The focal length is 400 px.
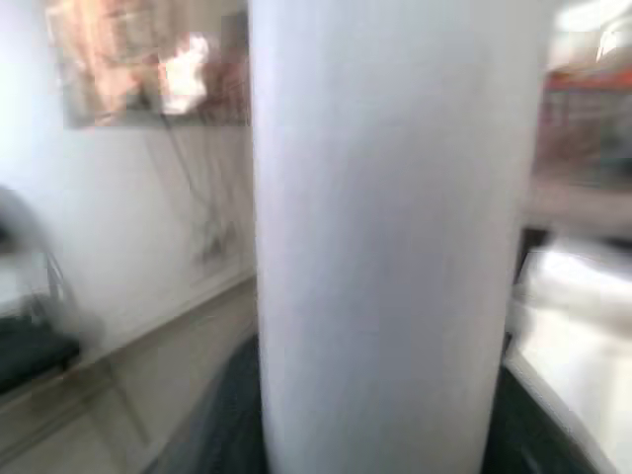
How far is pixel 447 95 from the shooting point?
0.05 metres

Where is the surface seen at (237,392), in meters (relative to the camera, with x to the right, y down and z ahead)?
(-0.013, 0.024, 0.060)

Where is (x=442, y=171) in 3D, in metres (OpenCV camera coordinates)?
(0.015, -0.007, 0.050)

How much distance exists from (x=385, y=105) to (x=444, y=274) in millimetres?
23

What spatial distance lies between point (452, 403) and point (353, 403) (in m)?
0.01

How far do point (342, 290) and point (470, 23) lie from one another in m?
0.04

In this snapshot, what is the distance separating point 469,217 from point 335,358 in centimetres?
2.6

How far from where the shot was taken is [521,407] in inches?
2.41

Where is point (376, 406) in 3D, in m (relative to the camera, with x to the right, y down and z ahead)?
(0.008, 0.024, 0.055)

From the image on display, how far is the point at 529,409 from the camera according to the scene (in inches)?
2.40

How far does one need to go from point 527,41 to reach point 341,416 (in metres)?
0.06

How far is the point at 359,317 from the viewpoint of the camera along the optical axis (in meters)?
0.05

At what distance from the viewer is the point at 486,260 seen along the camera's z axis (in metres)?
0.05

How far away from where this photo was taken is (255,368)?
0.06 meters

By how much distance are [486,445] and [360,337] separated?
30 mm

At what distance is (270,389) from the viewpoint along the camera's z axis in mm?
60

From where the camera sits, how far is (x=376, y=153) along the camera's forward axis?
0.161 feet

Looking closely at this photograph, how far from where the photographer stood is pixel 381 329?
0.05 meters
